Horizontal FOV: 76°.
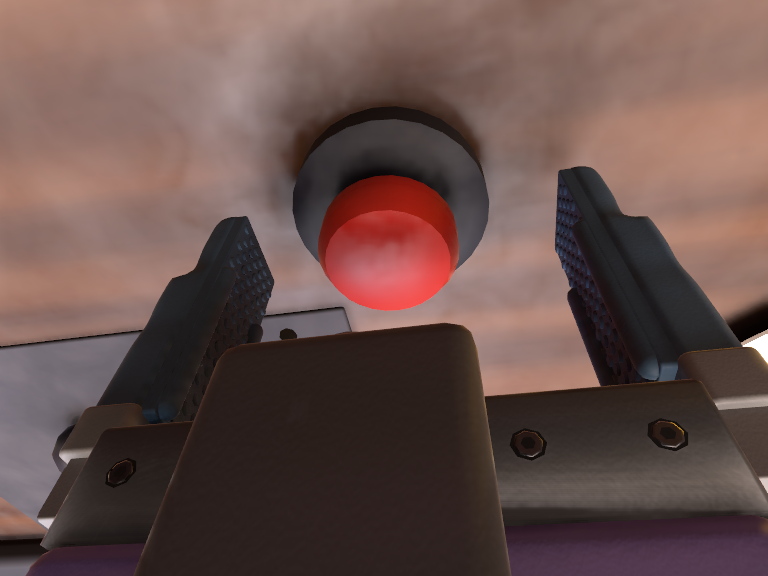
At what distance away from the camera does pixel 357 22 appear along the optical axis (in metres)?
0.144

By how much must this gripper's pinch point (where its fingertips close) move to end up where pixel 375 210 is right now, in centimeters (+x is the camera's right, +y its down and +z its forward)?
(-0.8, -0.3, -2.1)

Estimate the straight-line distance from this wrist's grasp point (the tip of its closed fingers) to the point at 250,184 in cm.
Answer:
6.3

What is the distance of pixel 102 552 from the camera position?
0.214 feet

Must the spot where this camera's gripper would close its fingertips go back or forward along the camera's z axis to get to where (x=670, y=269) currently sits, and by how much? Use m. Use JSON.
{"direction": "back", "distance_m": 0.056}

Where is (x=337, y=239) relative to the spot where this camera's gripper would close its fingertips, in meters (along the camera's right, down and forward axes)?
(-0.020, 0.004, -0.015)

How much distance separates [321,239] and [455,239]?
0.132ft

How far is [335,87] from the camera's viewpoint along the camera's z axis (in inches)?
6.15

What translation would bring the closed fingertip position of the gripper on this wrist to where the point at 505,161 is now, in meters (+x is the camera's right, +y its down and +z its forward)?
(0.036, -0.026, 0.013)

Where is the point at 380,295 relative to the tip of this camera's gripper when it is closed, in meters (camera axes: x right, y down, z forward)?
(-0.007, 0.021, -0.005)

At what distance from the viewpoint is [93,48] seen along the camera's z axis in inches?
5.96

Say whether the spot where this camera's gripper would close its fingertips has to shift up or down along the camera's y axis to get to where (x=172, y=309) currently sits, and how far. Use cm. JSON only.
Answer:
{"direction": "down", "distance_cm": 2.4}

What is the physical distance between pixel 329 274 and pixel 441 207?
1.57 inches

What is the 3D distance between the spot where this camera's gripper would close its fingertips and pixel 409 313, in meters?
0.068

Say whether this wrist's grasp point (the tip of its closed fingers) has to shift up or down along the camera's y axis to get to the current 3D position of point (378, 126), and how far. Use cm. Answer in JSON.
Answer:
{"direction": "up", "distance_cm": 3.1}

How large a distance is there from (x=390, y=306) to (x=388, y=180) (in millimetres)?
40

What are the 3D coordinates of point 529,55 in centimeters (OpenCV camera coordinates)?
(4.4, -7.0, 14.8)

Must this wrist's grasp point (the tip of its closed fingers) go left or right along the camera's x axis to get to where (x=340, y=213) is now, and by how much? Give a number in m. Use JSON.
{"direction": "left", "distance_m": 0.019}

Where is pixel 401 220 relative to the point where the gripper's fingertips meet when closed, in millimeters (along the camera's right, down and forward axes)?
(-1, -1, -20)

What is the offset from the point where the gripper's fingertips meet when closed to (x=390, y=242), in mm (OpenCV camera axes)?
(-4, 5, -17)
